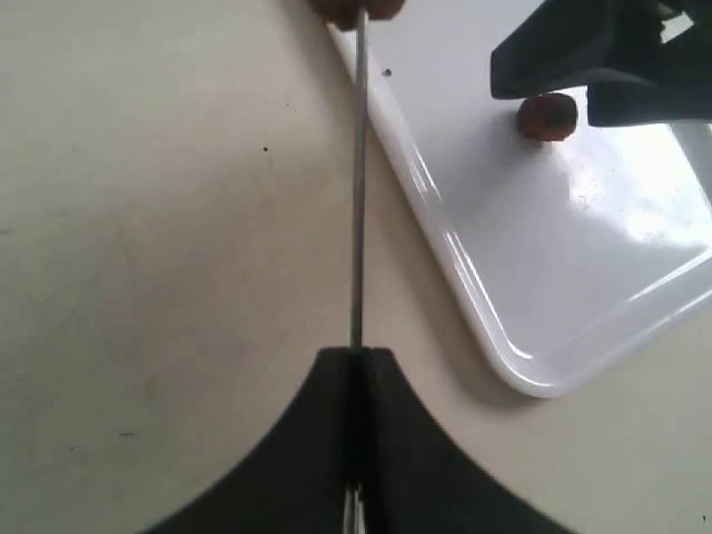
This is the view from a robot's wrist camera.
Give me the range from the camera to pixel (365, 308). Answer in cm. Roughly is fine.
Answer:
I'd estimate 23 centimeters.
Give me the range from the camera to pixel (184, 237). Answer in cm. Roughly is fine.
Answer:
I'd estimate 21 centimeters.
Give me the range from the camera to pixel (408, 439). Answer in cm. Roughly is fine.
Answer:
I'd estimate 8 centimeters.
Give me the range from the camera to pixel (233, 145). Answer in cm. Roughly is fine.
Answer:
I'd estimate 23 centimeters.
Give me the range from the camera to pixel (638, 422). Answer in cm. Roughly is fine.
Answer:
I'd estimate 26 centimeters.
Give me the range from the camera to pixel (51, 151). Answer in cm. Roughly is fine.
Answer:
I'd estimate 21 centimeters.
